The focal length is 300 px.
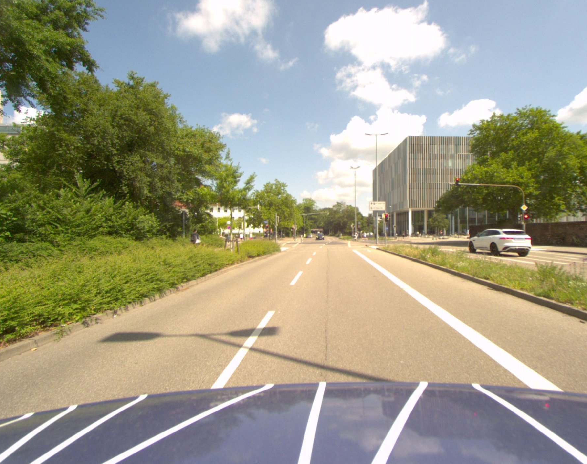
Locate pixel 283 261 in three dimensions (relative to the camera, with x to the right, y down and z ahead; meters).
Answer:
(-0.45, 1.69, 17.03)

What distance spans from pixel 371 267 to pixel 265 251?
881 centimetres

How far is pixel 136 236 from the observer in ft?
63.2

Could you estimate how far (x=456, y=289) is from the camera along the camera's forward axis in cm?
757

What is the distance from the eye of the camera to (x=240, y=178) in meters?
15.4

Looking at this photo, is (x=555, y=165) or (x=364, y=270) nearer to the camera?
(x=364, y=270)

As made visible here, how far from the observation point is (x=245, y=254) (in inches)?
658

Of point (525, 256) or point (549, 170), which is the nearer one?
point (525, 256)

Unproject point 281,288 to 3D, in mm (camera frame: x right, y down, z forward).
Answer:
(-311, 1690, 8992)

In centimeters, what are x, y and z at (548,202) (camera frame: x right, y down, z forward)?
(3254, -373, 3483)

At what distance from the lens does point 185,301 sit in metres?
7.83

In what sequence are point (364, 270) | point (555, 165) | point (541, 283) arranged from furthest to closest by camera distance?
point (555, 165)
point (364, 270)
point (541, 283)

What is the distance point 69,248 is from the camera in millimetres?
13396

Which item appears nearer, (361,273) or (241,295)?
(241,295)

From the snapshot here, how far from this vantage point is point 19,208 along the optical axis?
11195mm

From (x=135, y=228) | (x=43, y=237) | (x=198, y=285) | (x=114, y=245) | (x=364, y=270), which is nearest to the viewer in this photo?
(x=198, y=285)

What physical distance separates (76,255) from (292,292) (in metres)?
10.4

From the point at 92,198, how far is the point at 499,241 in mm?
22862

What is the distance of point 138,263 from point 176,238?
1556 cm

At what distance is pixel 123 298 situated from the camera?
6.50 m

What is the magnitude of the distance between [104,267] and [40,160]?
58.8 ft

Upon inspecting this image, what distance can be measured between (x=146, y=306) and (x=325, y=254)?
15275 mm

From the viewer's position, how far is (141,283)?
7.30 meters
